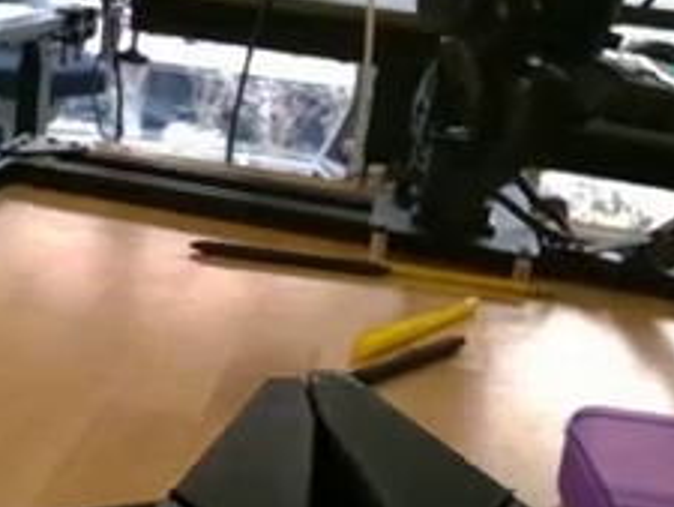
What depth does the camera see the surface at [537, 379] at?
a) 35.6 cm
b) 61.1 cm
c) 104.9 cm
b)
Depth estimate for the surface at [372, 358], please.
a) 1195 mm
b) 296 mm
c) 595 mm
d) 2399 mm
c)
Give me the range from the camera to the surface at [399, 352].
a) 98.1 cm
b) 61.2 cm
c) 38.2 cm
b)
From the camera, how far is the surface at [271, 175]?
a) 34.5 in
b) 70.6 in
a)
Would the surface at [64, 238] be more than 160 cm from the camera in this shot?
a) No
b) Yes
a)
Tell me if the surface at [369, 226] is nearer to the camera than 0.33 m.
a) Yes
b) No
b)
